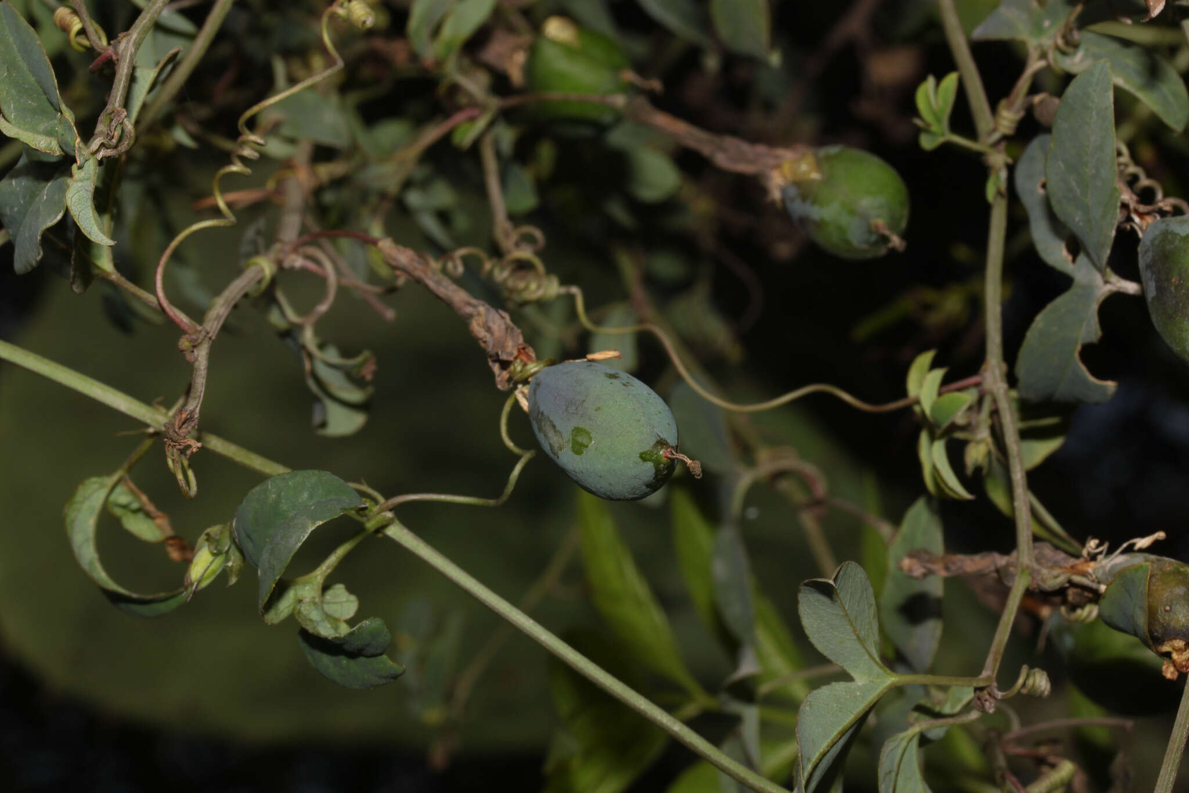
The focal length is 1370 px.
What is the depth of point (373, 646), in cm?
29.5
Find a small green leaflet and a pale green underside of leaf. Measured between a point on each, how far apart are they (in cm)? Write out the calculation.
Small green leaflet: at (89, 551), depth: about 32.5 cm
Pale green underside of leaf: at (1085, 163), depth: about 30.4 cm
Gap across the image: about 24.5 cm
Depth gap = 32.5 - 30.4 = 2.1 cm
Distance = sqrt(gap across the image^2 + depth gap^2) = sqrt(24.5^2 + 2.1^2) = 24.6 cm
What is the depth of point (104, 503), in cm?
33.1
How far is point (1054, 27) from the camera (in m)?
0.341
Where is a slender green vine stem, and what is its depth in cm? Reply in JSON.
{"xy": [717, 399], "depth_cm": 37.1}
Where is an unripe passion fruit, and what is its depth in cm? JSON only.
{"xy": [603, 428], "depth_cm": 27.7}
